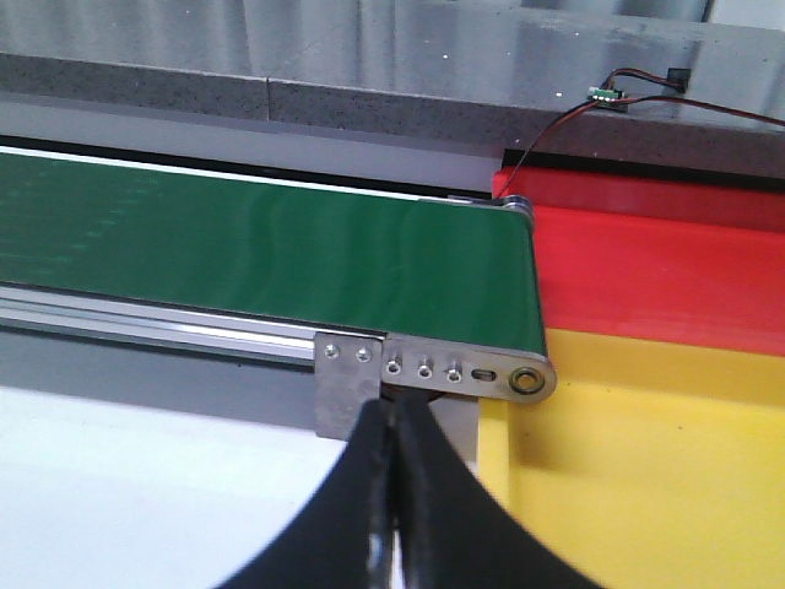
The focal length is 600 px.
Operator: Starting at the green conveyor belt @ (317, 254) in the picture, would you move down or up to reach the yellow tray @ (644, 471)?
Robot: down
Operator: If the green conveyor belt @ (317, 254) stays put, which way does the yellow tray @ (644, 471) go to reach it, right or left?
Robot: left
